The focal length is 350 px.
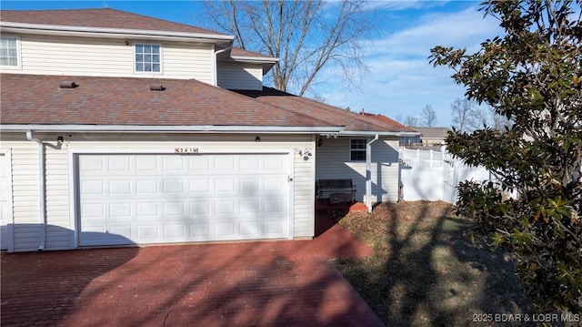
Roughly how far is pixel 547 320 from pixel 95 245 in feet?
27.4

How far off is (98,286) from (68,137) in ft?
11.4

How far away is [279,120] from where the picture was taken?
330 inches

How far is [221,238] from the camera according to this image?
852cm

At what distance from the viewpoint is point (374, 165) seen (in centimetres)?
1359

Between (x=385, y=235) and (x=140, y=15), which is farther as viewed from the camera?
(x=140, y=15)

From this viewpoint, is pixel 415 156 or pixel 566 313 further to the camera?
pixel 415 156

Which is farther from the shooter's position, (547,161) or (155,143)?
(155,143)

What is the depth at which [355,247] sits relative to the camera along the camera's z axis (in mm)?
8297

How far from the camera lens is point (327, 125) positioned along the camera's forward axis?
330 inches

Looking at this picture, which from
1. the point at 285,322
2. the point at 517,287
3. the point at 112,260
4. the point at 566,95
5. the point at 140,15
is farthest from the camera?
the point at 140,15

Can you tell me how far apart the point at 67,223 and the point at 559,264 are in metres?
8.70

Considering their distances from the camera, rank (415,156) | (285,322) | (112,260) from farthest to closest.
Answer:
(415,156) > (112,260) > (285,322)

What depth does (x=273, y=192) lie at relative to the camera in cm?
864

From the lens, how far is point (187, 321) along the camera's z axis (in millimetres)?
4961

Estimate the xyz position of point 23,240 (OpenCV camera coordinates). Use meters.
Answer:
(-5.86, 1.67, 7.68)

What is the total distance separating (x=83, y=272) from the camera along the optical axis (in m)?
6.65

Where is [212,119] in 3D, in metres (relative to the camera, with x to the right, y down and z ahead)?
(-1.82, -1.01, 8.12)

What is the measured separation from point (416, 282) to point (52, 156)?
788cm

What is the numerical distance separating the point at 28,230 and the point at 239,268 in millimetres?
4819

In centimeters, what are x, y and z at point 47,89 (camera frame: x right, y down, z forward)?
(-635, -192, 916)

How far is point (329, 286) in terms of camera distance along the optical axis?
6152 millimetres

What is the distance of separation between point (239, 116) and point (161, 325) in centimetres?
498
